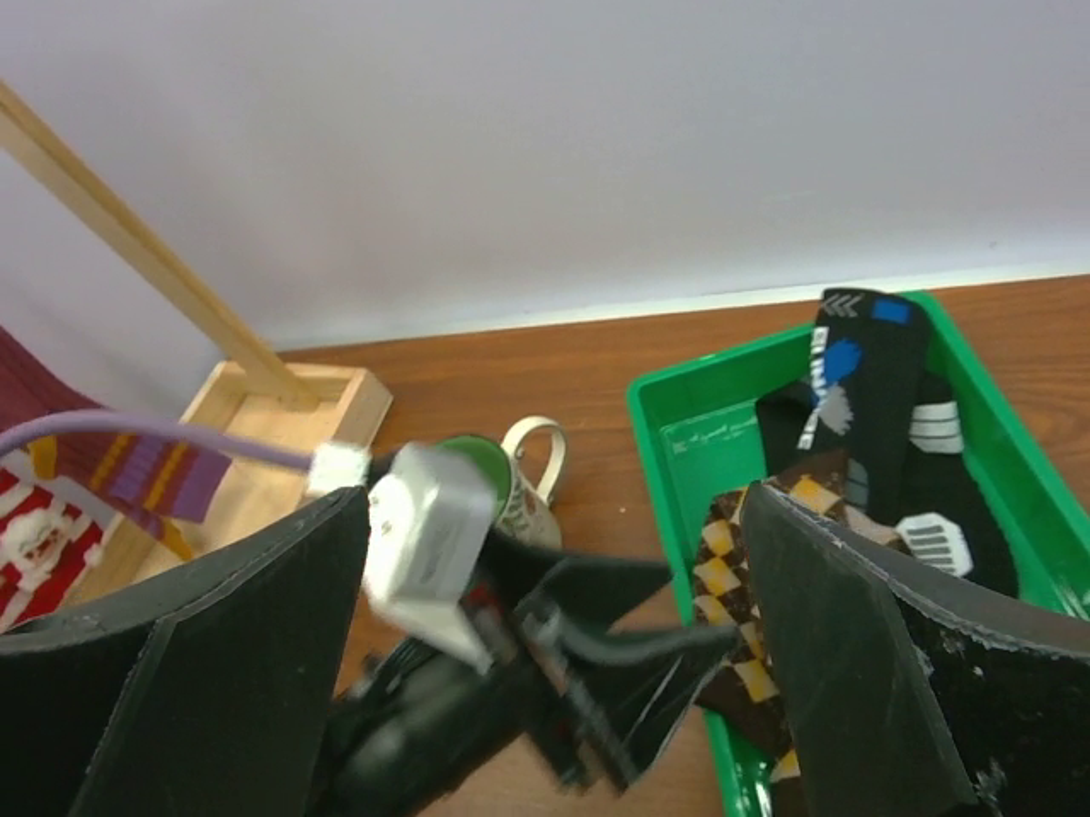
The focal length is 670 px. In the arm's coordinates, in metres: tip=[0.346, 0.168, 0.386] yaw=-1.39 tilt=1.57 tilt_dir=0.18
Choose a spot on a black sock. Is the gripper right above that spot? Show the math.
Black sock: at (869, 341)
Spot straight below the gripper: (747, 782)
Gap right in the picture ≈ 0.140 m
Gap up in the picture ≈ 0.274 m
Picture right, in the arm's axes = (cos(yaw), sin(yaw)) = (cos(-1.39), sin(-1.39)) = (0.180, -0.984)
Picture up, in the arm's axes = (-sin(yaw), cos(yaw)) = (0.984, 0.180)
Move = gap right × picture right + gap up × picture up = 0.140 × (0.180, -0.984) + 0.274 × (0.984, 0.180) = (0.295, -0.088) m
Target = tip + move = (0.346, 0.168) + (0.295, -0.088) = (0.641, 0.080) m
Length of the move = √(0.295² + (-0.088)²) = 0.308 m
Lined up (within 0.02 m)? 0.308 ≥ 0.02, so no
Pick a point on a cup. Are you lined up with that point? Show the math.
Cup: at (523, 514)
Spot straight below the gripper: (747, 782)
Gap right in the picture ≈ -0.125 m
Gap up in the picture ≈ 0.176 m
Picture right, in the arm's axes = (cos(yaw), sin(yaw)) = (cos(-1.39), sin(-1.39)) = (0.180, -0.984)
Picture up, in the arm's axes = (-sin(yaw), cos(yaw)) = (0.984, 0.180)
Move = gap right × picture right + gap up × picture up = -0.125 × (0.180, -0.984) + 0.176 × (0.984, 0.180) = (0.151, 0.155) m
Target = tip + move = (0.346, 0.168) + (0.151, 0.155) = (0.497, 0.323) m
Length of the move = √(0.151² + 0.155²) = 0.216 m
Lined up (within 0.02 m)? 0.216 ≥ 0.02, so no
